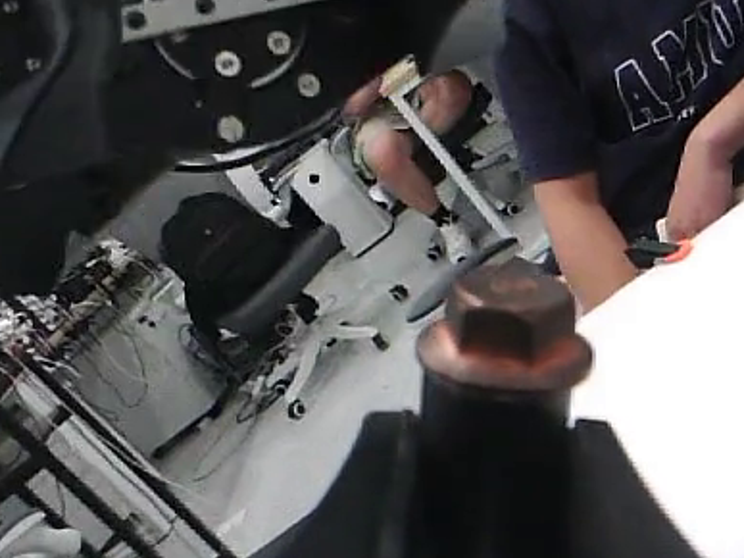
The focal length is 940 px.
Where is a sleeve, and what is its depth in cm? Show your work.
Position in the image: (545, 102)
Edge pixels: (501, 96), (572, 73)
Span in the image = √((572 − 501)² + (96 − 73)²) = 75 px
True span ≈ 7.7 cm
Depth = focal length × true span / span in the image = 940 × 7.7 / 75 = 96.5 cm
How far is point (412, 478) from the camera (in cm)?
10.7
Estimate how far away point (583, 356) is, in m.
0.11
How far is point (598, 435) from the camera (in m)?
0.12
